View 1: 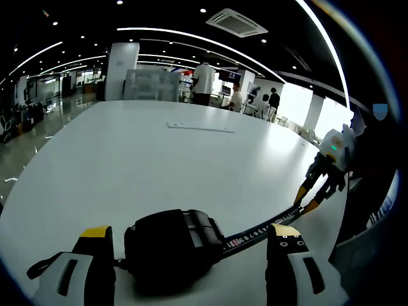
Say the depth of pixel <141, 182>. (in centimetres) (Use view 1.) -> ~21.3 cm.
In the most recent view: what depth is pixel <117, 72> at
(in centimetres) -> ~289.8 cm.
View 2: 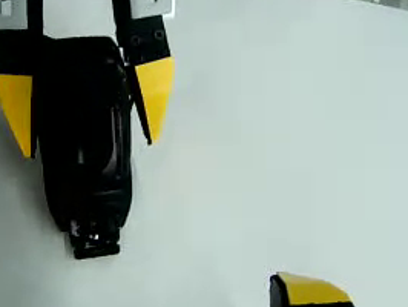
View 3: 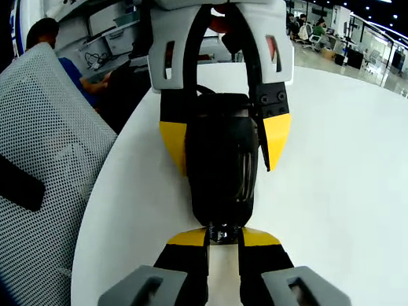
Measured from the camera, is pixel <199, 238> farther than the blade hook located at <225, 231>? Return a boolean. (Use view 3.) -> False
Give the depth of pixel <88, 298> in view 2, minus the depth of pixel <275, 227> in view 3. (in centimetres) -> 2.1 cm.
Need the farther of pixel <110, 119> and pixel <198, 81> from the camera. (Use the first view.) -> Pixel <198, 81>.
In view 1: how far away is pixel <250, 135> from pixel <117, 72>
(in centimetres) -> ~439.5 cm.
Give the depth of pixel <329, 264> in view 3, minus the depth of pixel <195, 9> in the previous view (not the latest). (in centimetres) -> -33.3 cm.
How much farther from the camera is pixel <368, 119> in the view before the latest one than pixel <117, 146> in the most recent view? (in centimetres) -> 8.2 cm.
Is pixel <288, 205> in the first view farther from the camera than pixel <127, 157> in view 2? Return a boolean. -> True
